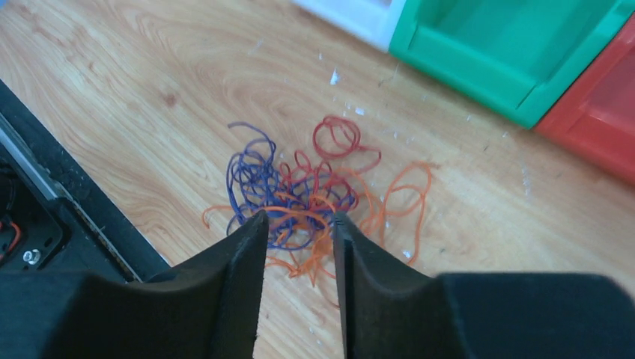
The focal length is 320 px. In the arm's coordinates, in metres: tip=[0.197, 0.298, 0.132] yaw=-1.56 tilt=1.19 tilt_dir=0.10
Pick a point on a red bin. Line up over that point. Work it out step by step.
Red bin: pixel (587, 123)
Where the gripper would land: (341, 245)
Gap right in the picture ≈ 0.164 m
Gap up in the picture ≈ 0.066 m
Picture right, in the arm's axes = (cos(yaw), sin(yaw)) = (cos(-1.56), sin(-1.56)) = (0.011, -1.000)
Picture up, in the arm's axes = (-sin(yaw), cos(yaw)) = (1.000, 0.011)
Move = gap right × picture right + gap up × picture up = 0.164 × (0.011, -1.000) + 0.066 × (1.000, 0.011) = (0.068, -0.163) m
New position = tip + move = (0.197, 0.298) + (0.068, -0.163) = (0.265, 0.135) m
Length of the move = √(0.068² + (-0.163)²) = 0.177 m
Lined up already (within 0.02 m)? 0.177 ≥ 0.02, so no
